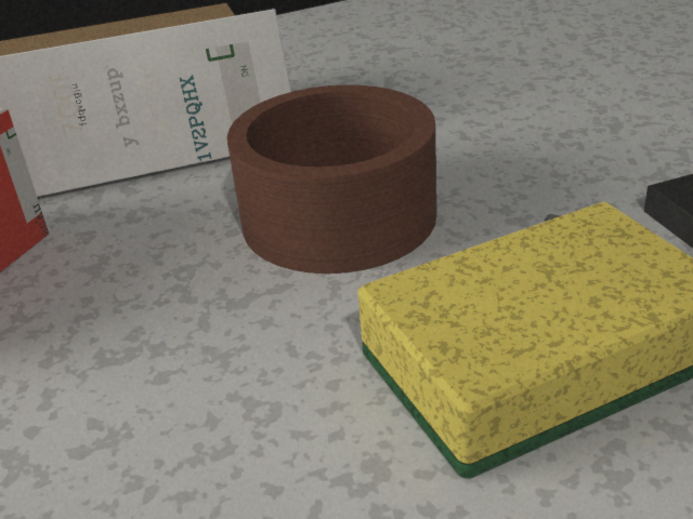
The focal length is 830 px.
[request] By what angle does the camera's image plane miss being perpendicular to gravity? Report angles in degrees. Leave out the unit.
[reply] 56
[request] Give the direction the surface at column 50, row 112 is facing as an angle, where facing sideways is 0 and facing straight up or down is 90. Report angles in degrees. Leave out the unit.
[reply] 22
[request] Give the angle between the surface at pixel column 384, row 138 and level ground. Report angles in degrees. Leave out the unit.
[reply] 90
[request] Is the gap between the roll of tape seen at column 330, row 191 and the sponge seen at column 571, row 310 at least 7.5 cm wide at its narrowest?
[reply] No.
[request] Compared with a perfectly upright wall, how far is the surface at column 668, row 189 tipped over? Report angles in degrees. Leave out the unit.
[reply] 90
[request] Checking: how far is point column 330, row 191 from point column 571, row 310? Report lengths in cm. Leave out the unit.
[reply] 11.1
